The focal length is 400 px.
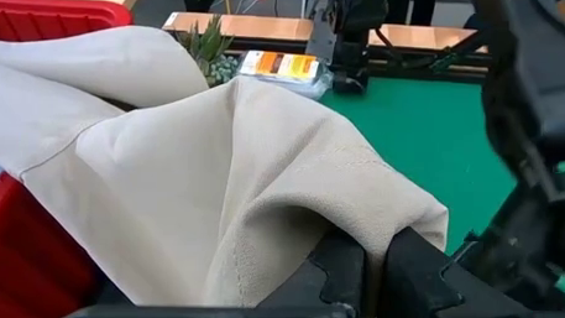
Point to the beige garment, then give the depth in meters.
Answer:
[345, 225], 0.087 meters

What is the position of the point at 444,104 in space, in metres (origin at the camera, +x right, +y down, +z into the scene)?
(0.271, -0.091, 0.647)

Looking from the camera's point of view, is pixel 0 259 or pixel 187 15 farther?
pixel 187 15

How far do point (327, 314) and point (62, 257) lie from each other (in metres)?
0.425

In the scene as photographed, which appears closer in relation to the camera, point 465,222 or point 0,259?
point 0,259

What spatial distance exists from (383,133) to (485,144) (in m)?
0.155

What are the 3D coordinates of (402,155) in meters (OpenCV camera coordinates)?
(0.180, -0.005, 0.585)

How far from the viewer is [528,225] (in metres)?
0.247

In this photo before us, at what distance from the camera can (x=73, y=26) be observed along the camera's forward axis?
47.3 centimetres

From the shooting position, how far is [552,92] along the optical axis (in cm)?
23.5

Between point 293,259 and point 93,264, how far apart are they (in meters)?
0.413

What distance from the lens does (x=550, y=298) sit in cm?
24.5

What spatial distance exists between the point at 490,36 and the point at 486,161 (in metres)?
0.337

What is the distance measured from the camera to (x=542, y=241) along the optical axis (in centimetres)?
24.1

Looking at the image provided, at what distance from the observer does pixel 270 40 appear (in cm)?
77.9

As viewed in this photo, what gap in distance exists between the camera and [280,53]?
690mm

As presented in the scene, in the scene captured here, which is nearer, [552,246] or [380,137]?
[552,246]

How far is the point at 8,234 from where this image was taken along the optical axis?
12.49 inches
